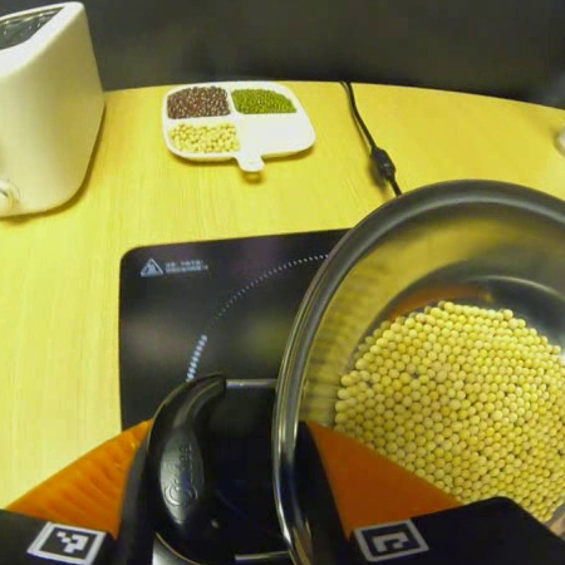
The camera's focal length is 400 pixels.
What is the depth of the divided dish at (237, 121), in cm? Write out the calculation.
Actual span: about 15.4 cm
Edge pixels: (162, 127), (312, 127)
Span in pixels = 312 - 162 = 150 px
Distance from the camera = focal length * actual span / span in pixels = 400 * 15.4 / 150 = 41.1 cm
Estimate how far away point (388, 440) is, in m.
0.154
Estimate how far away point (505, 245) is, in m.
0.175
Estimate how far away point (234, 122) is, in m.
0.391
